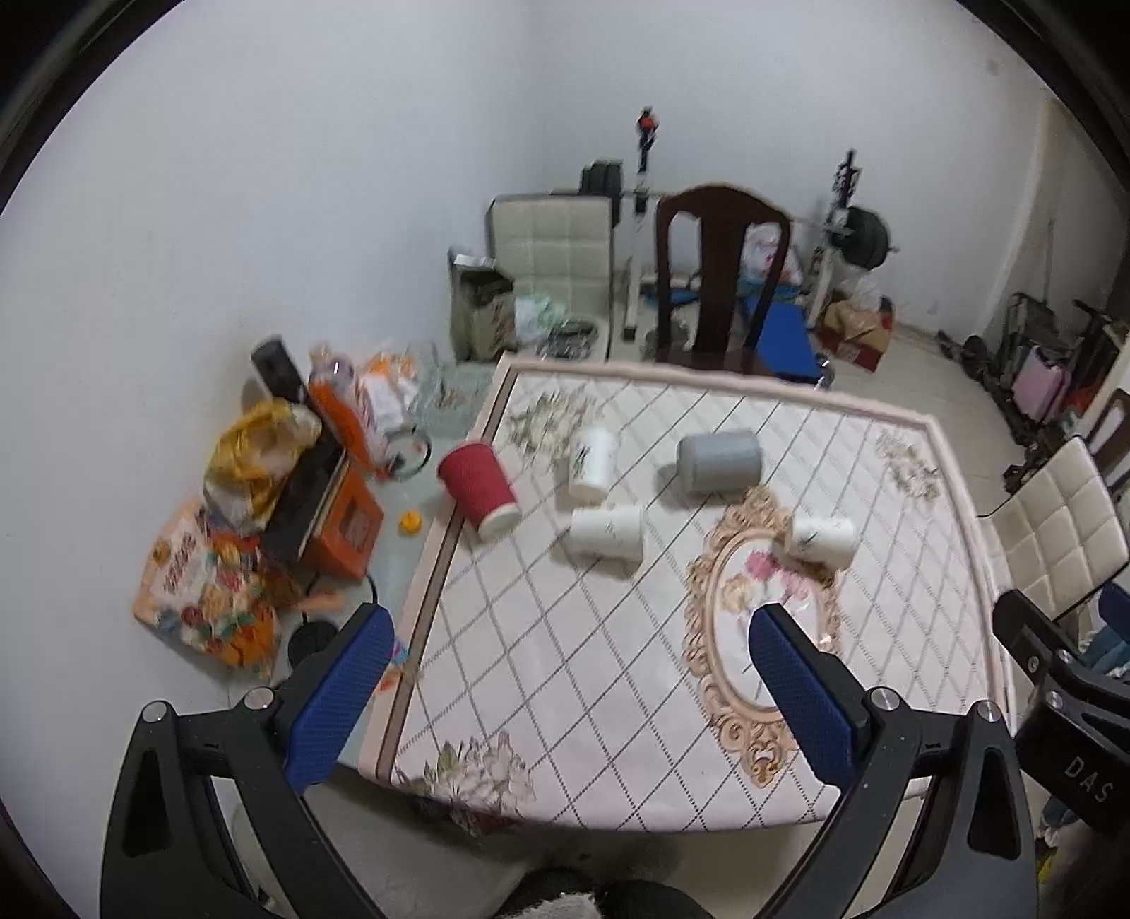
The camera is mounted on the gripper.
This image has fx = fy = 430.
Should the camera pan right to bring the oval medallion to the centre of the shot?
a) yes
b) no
a
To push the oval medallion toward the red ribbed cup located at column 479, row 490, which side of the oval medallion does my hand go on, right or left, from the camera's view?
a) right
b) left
a
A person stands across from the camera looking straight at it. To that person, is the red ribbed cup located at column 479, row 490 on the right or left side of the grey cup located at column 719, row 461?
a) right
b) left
a
